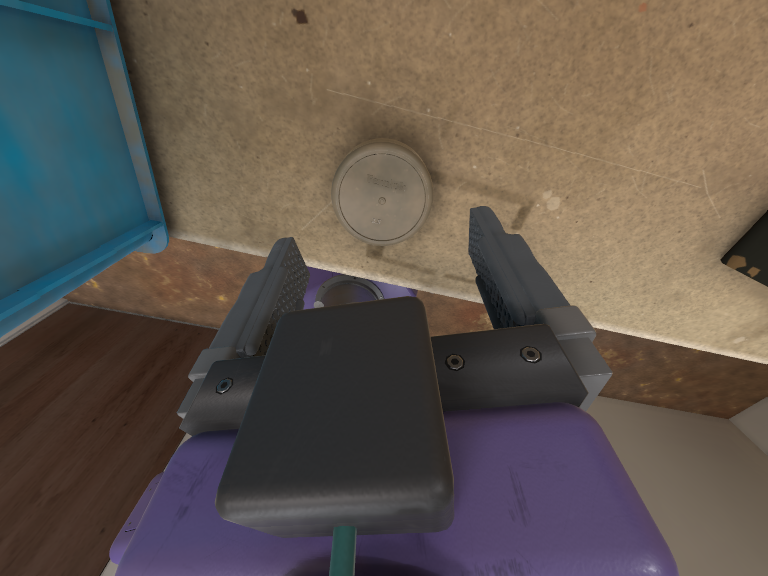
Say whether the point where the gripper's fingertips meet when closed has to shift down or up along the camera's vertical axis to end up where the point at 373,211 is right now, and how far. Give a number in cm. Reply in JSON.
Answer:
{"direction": "up", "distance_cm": 3.7}

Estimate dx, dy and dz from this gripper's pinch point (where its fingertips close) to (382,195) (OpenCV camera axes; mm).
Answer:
(-1, -48, 60)

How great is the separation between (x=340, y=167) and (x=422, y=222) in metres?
0.076

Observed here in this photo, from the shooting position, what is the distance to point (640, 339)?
1362 millimetres

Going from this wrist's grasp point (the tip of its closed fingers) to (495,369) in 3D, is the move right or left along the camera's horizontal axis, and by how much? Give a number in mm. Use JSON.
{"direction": "right", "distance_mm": 27}

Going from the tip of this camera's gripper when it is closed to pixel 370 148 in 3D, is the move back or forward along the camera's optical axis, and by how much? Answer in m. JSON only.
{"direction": "forward", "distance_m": 0.042}

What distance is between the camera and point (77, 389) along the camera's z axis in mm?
991

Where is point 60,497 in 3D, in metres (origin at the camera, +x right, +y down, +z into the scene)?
(-0.892, 0.578, 0.766)

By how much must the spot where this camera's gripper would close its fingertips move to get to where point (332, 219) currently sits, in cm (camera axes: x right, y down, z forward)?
(-4.7, -3.9, 10.2)

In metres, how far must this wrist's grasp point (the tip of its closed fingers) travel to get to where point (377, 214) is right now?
0.077

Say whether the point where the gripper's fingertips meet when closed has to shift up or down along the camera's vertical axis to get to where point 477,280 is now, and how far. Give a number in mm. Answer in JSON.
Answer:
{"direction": "down", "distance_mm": 21}

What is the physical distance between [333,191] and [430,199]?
0.249 ft

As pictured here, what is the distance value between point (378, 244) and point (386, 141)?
0.079 meters

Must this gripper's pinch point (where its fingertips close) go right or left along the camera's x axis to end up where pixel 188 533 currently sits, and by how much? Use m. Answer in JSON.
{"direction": "left", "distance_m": 0.035}

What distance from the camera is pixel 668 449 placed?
1422 mm

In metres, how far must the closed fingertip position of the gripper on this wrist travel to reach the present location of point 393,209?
0.077

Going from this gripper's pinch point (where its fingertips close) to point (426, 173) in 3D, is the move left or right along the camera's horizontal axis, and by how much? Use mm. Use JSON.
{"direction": "right", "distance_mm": 32}

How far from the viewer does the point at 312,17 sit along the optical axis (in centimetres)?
18.1

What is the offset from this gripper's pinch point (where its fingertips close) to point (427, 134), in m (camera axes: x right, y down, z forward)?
(0.035, -0.096, 0.062)

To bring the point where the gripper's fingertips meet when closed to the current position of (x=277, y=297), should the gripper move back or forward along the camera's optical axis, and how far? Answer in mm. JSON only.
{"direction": "back", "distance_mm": 36}
